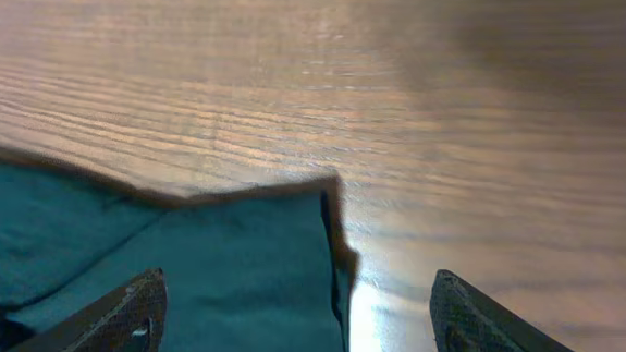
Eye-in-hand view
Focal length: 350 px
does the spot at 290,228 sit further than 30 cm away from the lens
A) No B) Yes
A)

